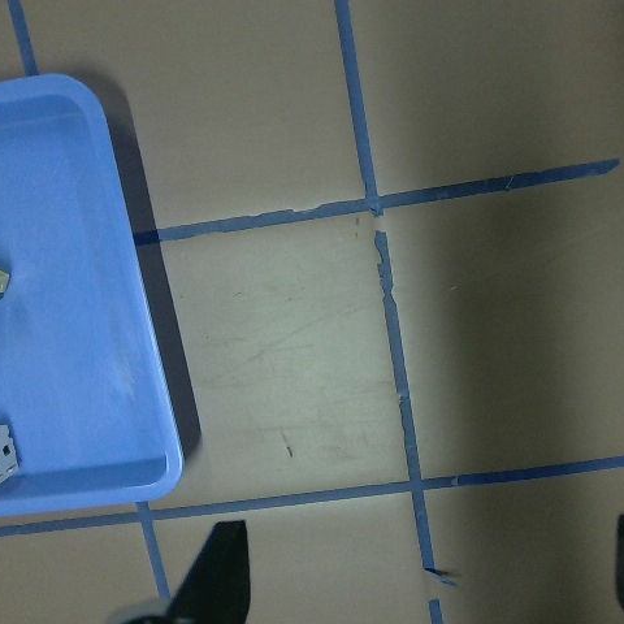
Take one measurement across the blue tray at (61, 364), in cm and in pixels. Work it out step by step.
True size ≈ 33.2 cm
Edge pixels: (72, 79), (72, 507)
Size in pixels = 507 - 79 = 428 px
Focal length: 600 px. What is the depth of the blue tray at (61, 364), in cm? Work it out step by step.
Distance = focal length · true size / size in pixels = 600 · 33.2 / 428 = 46.5 cm
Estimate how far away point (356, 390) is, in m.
0.494
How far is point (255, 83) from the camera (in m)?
0.445
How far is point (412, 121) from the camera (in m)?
0.446
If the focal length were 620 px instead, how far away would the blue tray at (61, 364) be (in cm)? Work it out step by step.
Distance = focal length · true size / size in pixels = 620 · 33.2 / 428 = 48.1 cm
